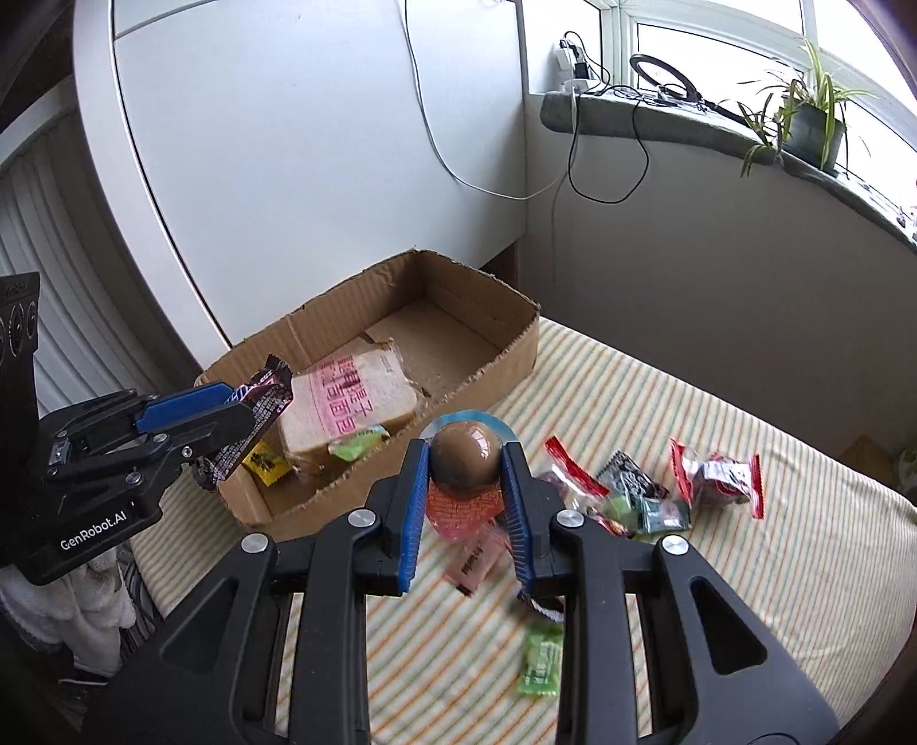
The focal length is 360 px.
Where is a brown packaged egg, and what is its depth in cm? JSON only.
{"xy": [463, 449], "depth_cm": 11.4}
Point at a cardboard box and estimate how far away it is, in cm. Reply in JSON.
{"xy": [466, 334], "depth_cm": 33.4}
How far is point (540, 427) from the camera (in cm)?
26.0
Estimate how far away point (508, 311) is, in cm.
29.1
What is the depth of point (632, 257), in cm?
59.0
